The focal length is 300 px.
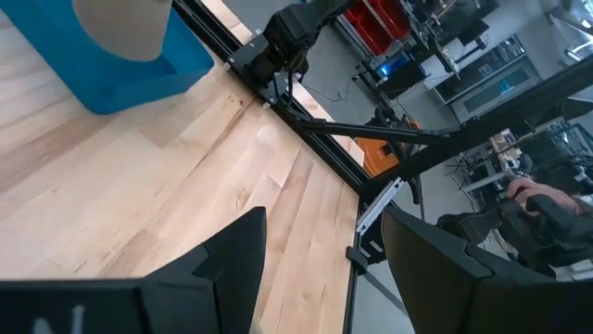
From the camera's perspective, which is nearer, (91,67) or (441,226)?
(91,67)

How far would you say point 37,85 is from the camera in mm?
331

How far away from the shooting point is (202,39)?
23.24 inches

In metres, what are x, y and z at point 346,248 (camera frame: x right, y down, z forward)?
(0.095, 0.154, 0.589)

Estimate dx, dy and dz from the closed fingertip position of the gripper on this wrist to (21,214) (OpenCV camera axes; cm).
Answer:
(-26.1, 2.2, 16.0)

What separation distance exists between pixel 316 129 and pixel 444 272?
23.23 inches

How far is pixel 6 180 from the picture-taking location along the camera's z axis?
0.274 metres

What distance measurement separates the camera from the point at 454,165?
486.8cm

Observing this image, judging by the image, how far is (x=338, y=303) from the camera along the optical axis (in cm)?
50.0

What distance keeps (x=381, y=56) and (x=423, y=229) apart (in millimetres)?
4585

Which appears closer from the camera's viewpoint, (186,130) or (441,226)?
(186,130)

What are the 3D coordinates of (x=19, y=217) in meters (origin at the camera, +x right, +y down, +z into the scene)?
(-0.252, 0.043, 0.268)

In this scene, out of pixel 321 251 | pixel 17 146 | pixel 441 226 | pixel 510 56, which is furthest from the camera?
pixel 510 56

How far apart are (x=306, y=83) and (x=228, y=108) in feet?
8.179

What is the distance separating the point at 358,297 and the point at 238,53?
1.724ft

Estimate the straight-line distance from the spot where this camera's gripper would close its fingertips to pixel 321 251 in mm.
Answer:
440

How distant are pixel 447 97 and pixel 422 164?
4613mm

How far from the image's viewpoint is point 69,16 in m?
0.406

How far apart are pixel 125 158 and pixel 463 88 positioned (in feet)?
16.668

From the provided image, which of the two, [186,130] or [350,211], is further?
[350,211]

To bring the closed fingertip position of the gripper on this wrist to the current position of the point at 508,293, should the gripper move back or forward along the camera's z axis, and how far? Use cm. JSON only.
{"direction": "back", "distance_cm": 5.9}

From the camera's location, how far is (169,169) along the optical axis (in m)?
0.398

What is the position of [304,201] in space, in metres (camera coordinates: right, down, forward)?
(0.010, 0.060, 0.568)

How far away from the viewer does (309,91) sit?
2896mm

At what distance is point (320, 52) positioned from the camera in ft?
11.777

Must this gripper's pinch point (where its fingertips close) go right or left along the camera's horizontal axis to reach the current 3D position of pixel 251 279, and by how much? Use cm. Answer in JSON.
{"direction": "left", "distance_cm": 2.3}

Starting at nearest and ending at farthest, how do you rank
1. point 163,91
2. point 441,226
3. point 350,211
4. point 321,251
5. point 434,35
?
1. point 163,91
2. point 321,251
3. point 350,211
4. point 441,226
5. point 434,35
